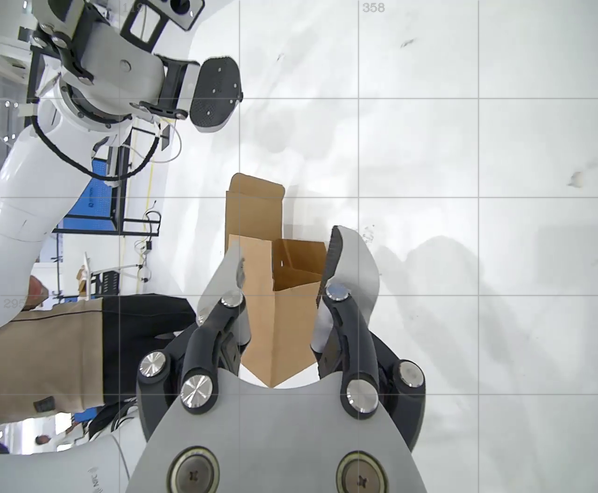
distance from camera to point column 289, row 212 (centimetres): 27.6
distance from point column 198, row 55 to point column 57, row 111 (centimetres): 38.2
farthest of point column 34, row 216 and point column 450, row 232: point column 34, row 216
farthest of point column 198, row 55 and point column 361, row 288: point column 198, row 55
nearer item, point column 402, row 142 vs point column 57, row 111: point column 402, row 142
